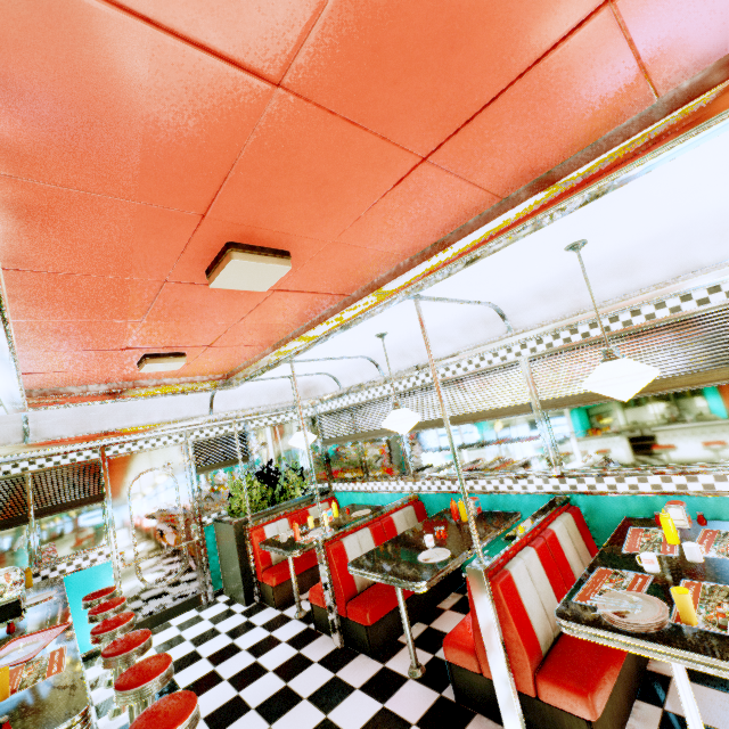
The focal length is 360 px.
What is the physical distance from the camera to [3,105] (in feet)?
3.03

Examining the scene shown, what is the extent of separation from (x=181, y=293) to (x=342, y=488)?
4929 mm

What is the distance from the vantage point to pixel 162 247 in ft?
5.54

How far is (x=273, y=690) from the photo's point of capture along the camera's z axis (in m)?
3.38

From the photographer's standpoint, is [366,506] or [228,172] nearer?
[228,172]

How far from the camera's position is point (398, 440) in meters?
5.33

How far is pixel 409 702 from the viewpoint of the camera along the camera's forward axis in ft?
9.53

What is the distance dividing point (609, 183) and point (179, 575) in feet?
22.5

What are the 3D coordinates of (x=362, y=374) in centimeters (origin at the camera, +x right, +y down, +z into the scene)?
(-3, 15, 556)

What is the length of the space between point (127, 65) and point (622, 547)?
377cm

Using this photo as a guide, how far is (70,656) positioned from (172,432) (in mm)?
3827

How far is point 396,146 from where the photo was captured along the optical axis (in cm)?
139

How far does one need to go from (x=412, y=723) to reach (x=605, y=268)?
3863mm

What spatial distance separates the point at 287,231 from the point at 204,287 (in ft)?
2.42

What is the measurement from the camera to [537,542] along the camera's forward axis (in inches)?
116

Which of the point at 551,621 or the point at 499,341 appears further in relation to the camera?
the point at 499,341

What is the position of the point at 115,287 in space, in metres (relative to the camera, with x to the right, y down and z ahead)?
(-1.34, -0.41, 1.96)

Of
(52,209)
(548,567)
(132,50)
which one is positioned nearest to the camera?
(132,50)

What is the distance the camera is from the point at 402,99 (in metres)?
1.18

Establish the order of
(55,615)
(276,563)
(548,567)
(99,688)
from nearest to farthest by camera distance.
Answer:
(548,567) < (55,615) < (99,688) < (276,563)

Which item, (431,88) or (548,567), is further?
(548,567)

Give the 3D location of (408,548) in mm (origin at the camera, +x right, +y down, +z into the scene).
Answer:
(438, 1838, 3643)

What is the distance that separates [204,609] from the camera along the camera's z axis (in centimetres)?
546
